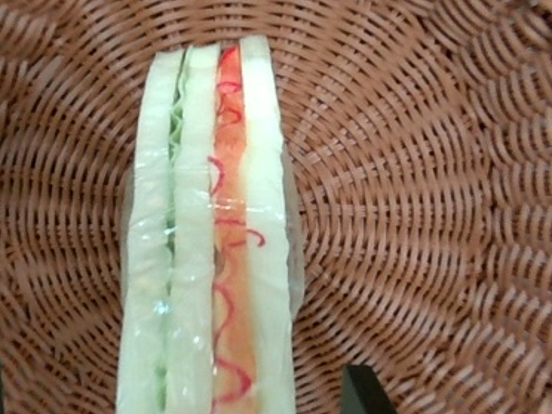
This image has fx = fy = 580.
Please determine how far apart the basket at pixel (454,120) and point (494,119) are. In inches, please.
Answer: 0.6 inches
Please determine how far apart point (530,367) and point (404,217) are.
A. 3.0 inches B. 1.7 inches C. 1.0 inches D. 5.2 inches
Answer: A
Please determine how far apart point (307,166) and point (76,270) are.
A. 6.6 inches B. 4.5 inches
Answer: B
